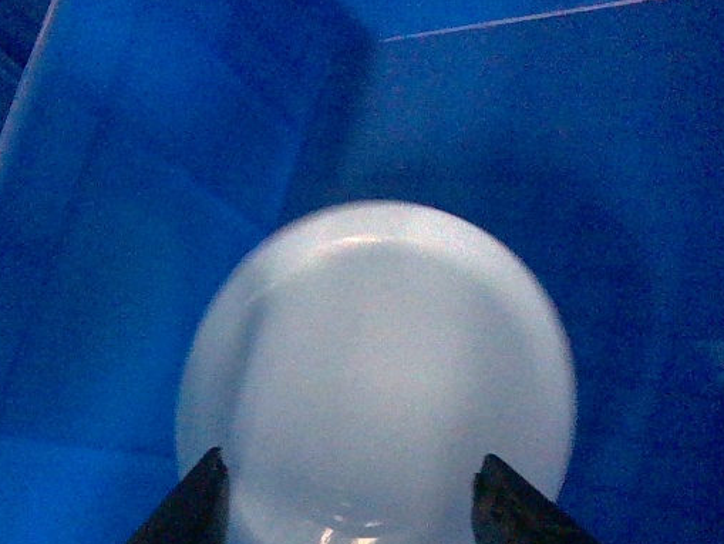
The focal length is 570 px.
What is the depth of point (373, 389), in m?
0.28
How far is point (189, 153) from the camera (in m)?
0.29
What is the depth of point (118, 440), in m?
0.28
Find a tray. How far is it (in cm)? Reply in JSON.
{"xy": [379, 396], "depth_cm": 28.1}
